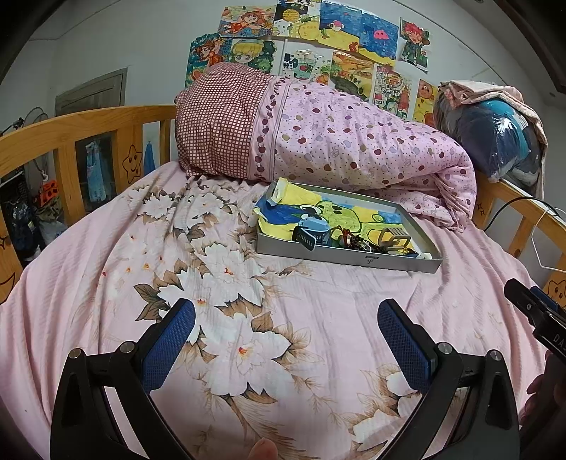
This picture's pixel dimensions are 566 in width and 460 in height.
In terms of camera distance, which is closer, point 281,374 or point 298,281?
point 281,374

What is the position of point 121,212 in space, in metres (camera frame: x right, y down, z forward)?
(-0.279, -0.044, 0.293)

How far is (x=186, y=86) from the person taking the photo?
92.6cm

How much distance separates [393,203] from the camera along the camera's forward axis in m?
0.53

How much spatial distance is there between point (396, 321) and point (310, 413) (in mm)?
126

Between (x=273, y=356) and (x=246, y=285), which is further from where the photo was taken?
(x=246, y=285)

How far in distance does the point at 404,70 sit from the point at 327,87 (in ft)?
2.82

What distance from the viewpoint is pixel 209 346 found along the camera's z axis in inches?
7.26

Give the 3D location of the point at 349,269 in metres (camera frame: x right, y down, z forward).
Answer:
(0.101, 0.048, 0.325)

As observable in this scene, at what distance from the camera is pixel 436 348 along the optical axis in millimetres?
61

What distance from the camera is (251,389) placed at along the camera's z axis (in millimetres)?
154

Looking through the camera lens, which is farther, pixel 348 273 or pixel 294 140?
pixel 294 140

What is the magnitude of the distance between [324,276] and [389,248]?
0.491 ft

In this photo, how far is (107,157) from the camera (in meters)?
1.09

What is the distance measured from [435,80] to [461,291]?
1459 mm

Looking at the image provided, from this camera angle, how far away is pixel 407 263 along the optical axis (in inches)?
12.82

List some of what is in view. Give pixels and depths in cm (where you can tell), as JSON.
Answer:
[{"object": "white clip", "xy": [426, 255], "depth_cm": 32.2}, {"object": "blue watch", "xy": [311, 232]}, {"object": "grey metal tray", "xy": [348, 257], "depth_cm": 32.5}, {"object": "rolled pink dotted quilt", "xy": [336, 142], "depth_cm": 46.6}]

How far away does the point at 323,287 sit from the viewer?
282 mm
